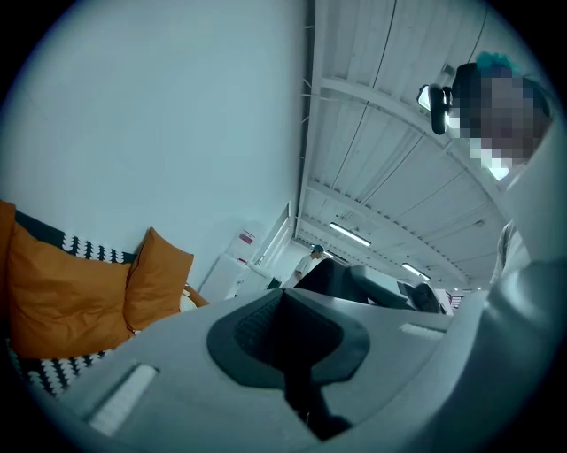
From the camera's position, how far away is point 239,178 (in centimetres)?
112.2

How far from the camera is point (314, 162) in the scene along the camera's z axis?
236.0 centimetres

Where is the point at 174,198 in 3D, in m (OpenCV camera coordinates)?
(-0.632, -0.151, 0.646)

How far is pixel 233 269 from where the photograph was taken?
4.273ft

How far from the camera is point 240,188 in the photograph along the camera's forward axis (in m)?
1.199

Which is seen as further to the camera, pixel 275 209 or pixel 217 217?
pixel 275 209

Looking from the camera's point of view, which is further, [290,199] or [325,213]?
[325,213]

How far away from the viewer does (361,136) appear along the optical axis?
1.463 m

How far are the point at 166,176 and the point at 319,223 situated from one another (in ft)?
14.214

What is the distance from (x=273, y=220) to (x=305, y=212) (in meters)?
2.103

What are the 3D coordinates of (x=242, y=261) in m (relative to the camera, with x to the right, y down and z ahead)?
(-0.453, 0.407, 1.400)

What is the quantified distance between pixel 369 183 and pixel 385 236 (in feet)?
6.022

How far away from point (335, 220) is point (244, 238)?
122.32 inches

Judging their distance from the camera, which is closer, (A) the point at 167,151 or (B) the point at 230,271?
(A) the point at 167,151

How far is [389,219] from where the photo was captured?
245.0 cm

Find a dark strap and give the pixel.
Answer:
(300,390)

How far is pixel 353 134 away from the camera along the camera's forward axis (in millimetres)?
1507

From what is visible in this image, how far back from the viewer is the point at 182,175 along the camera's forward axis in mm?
624
